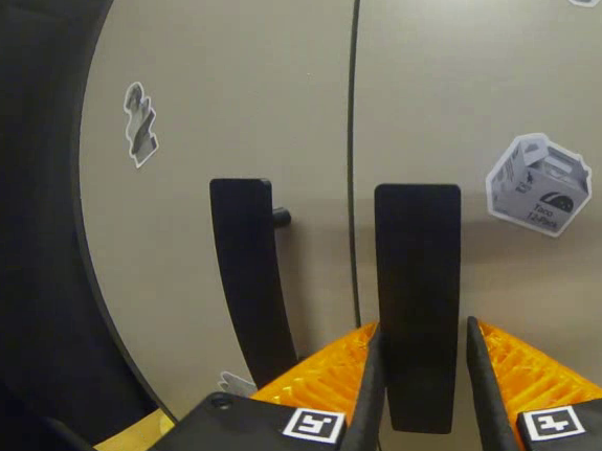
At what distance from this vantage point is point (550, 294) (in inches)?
4.70

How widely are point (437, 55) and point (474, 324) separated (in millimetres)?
136

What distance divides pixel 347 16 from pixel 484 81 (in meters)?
0.077

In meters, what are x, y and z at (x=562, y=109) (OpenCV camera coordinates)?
(0.106, -0.054, 0.100)

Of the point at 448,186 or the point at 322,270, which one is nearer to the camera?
the point at 448,186

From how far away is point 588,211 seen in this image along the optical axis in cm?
10.4

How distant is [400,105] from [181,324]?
0.212 metres

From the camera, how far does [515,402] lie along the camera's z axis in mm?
67

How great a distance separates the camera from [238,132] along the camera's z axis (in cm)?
16.9

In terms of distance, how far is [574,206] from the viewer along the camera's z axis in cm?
10.7

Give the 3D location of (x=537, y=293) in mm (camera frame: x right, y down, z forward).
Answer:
(102, 39, 122)

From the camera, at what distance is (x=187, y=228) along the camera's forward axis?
0.646 ft

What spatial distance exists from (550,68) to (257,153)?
5.74 inches

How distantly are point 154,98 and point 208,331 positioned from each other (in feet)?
0.553

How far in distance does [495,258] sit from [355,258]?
0.209ft

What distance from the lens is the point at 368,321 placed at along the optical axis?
0.526 ft

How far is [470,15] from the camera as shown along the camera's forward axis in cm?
10.8

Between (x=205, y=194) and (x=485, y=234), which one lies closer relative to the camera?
(x=485, y=234)

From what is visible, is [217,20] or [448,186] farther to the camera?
[217,20]

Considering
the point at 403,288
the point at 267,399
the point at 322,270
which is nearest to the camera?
the point at 267,399

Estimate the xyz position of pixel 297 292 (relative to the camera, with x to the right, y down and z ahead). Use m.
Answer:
(-0.003, 0.039, 0.173)

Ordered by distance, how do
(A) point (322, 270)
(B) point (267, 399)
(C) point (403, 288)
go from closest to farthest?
(B) point (267, 399) → (C) point (403, 288) → (A) point (322, 270)

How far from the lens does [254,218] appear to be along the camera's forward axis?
0.130m
